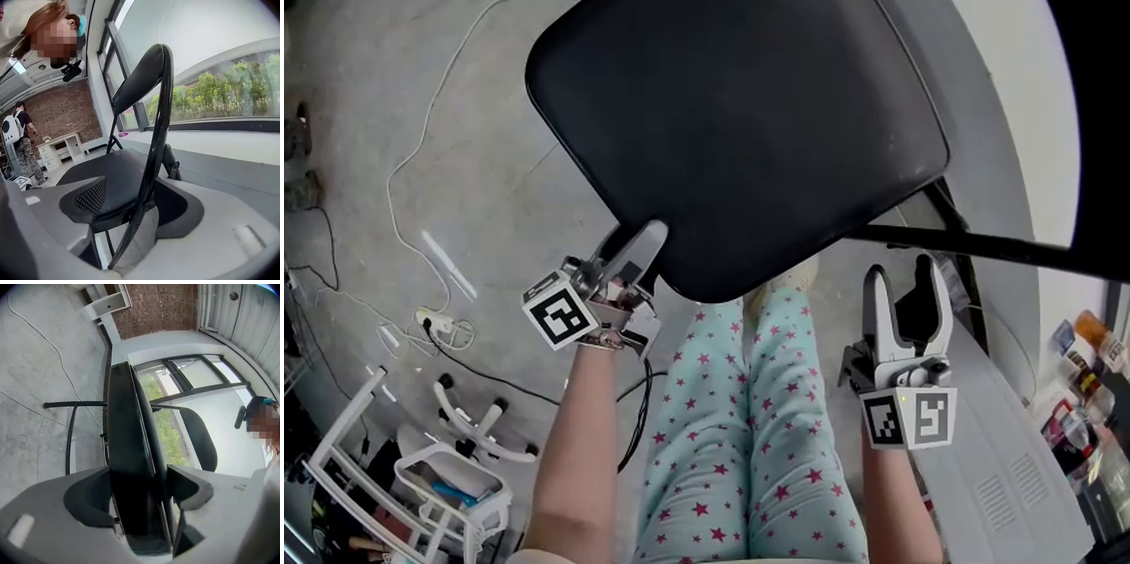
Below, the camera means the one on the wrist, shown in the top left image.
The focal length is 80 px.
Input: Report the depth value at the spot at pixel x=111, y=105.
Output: 1629 millimeters.
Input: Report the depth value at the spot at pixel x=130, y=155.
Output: 384 millimeters.
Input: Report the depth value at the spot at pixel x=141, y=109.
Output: 942 millimeters.
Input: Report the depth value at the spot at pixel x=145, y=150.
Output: 565 millimeters.
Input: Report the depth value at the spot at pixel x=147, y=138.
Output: 663 millimeters.
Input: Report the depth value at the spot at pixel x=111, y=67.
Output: 1299 millimeters.
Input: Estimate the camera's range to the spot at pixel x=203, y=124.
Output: 444 millimeters.
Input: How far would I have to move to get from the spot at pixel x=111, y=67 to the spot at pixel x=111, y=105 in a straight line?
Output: 816 millimeters.
